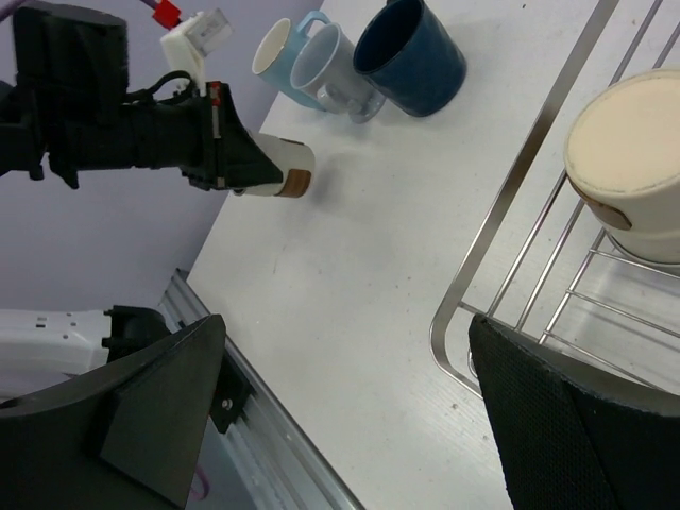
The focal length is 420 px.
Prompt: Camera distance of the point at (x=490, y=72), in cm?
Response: 40.7 centimeters

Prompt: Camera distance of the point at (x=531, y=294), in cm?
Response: 28.7 centimeters

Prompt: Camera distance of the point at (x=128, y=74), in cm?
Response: 32.1 centimeters

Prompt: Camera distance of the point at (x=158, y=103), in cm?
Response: 36.7 centimeters

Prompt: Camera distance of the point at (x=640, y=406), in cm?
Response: 6.5 centimeters

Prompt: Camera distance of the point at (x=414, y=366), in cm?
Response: 35.7 centimeters

